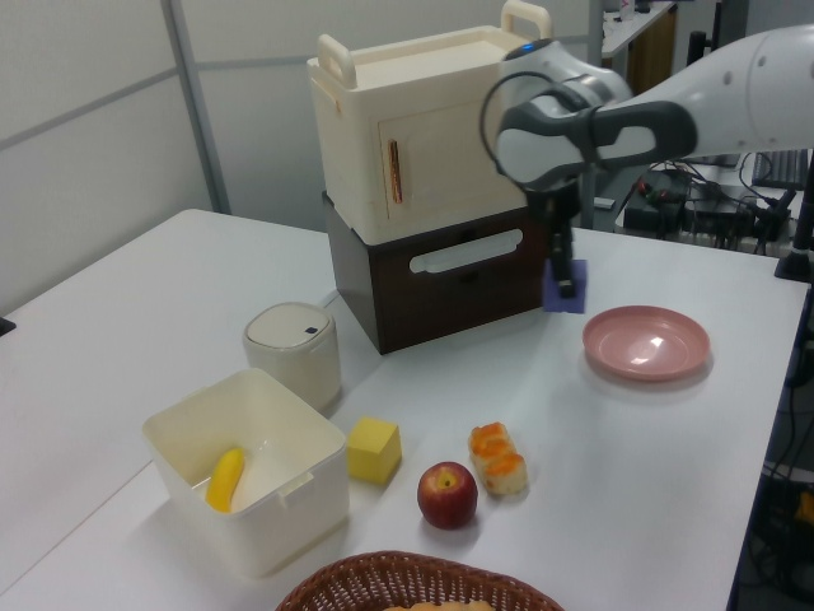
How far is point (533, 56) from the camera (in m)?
0.94
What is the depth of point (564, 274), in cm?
108.4
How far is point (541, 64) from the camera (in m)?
0.94
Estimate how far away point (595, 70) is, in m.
0.92
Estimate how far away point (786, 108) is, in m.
0.67
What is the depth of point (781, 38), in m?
0.68
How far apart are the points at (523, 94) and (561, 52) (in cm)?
6.6
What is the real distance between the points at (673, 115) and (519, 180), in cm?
21.5
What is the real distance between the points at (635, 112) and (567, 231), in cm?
33.8
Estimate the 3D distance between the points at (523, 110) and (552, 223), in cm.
22.5
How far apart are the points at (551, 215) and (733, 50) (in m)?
0.37
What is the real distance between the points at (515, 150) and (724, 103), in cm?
23.7
